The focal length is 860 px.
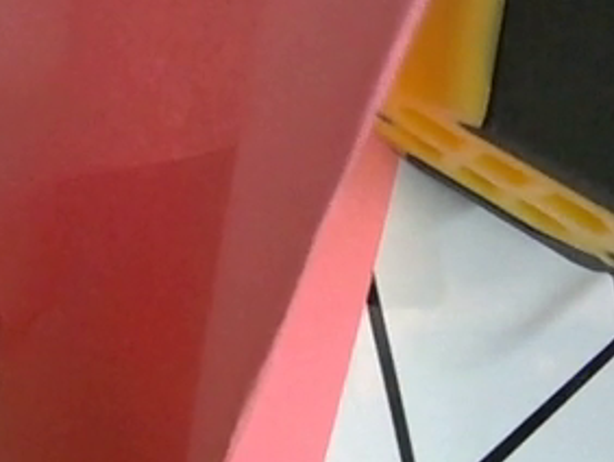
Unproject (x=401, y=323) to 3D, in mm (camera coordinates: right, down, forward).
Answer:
(17, 17, 163)

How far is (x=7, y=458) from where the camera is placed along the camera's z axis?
0.322 ft

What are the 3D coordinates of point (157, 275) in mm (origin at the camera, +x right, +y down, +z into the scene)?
(-20, 6, 112)

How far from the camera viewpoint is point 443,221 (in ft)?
0.58

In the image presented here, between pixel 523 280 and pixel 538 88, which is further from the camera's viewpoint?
pixel 523 280

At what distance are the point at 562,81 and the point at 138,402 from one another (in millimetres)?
67

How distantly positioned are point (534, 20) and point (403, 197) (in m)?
0.06

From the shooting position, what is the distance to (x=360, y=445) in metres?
0.15

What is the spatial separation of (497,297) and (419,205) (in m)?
0.03

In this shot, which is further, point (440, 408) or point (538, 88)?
point (440, 408)

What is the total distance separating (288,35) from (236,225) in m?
0.03

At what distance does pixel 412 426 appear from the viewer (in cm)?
16.4

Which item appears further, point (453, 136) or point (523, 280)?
point (523, 280)

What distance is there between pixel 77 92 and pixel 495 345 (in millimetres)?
113

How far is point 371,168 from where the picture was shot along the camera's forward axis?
0.16m

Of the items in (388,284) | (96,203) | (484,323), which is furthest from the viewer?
(484,323)

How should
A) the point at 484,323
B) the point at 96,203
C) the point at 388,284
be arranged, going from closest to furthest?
the point at 96,203 → the point at 388,284 → the point at 484,323

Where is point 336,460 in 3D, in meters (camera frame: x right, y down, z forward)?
(0.005, 0.038, 0.147)

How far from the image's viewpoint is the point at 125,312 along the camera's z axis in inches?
4.28

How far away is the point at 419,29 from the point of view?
0.12 m

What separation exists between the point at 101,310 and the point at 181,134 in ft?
0.09

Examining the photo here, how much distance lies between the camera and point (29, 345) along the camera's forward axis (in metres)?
0.10

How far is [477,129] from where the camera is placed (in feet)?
0.38
